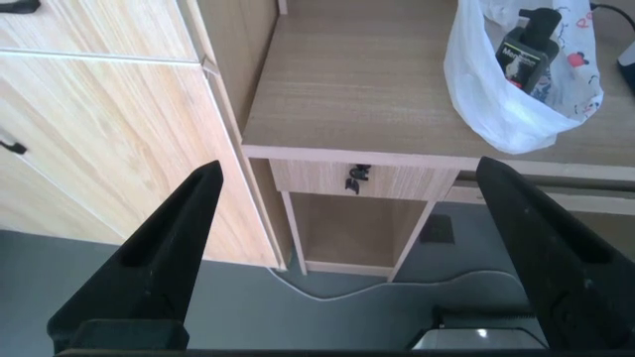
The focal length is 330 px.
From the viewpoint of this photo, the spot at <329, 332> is 96 cm away.
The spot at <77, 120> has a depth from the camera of 50 cm.
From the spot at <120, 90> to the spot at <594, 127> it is 64 cm.
